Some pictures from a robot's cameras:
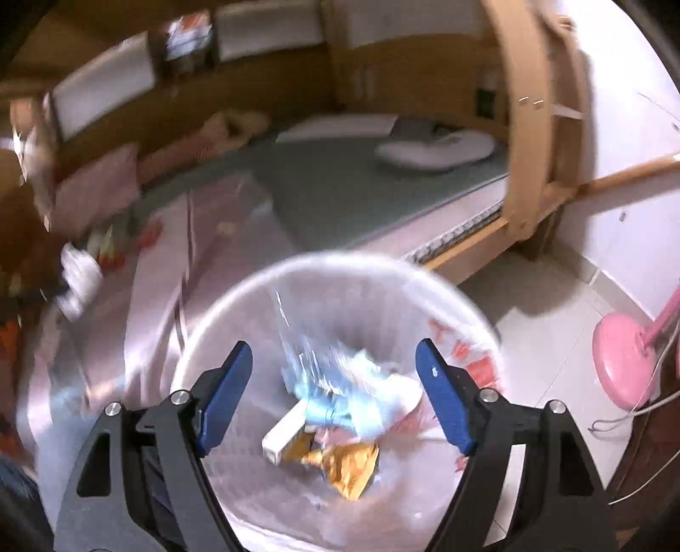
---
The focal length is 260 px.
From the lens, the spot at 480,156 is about 604mm away.
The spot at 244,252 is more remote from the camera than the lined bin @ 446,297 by 207mm.
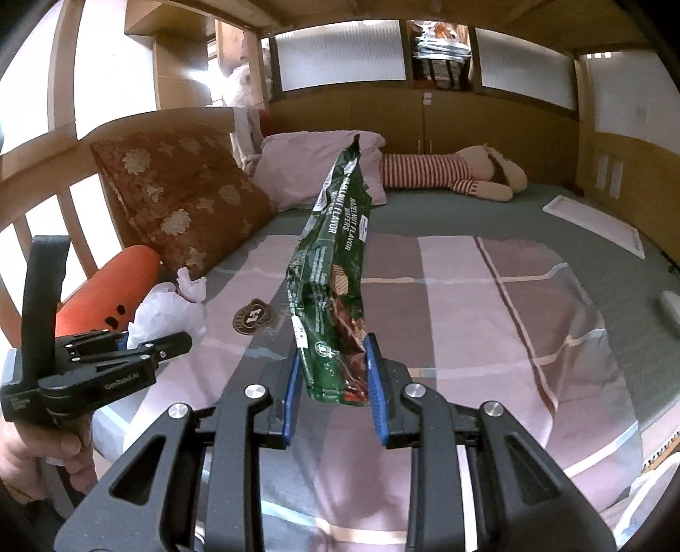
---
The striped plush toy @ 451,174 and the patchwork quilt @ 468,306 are 747mm apart.
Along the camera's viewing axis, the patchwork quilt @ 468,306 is 397mm out.
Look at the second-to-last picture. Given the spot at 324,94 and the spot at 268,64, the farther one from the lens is the spot at 324,94.
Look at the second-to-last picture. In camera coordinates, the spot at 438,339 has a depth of 236mm.
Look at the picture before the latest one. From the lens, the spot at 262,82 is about 1220mm away.
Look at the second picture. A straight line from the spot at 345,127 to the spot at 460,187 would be 692mm long.
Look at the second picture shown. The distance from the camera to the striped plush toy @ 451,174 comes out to 932mm.
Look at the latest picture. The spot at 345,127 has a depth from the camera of 1221mm.
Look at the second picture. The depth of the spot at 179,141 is 550mm.
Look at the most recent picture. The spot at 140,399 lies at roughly 274mm from the camera.
